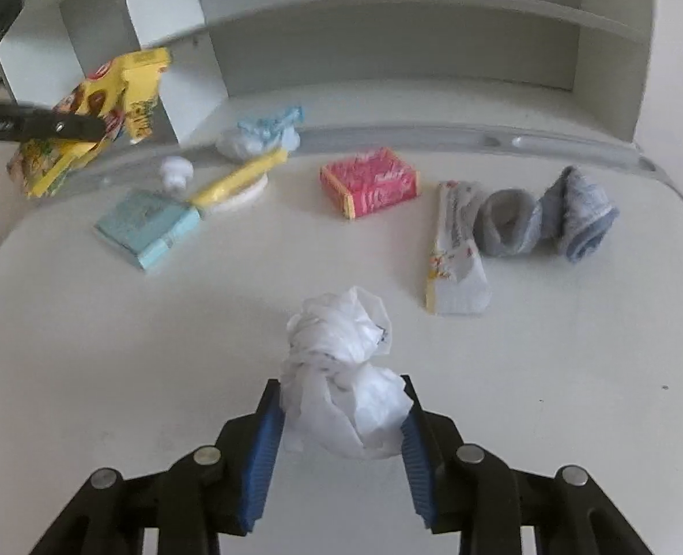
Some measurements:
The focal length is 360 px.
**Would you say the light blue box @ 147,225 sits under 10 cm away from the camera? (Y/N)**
N.

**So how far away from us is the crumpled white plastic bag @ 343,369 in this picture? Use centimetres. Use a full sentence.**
Seen from the camera, the crumpled white plastic bag @ 343,369 lies at a depth of 10.0 cm.

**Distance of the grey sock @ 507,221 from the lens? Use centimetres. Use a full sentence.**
The camera depth at the grey sock @ 507,221 is 16.3 cm.

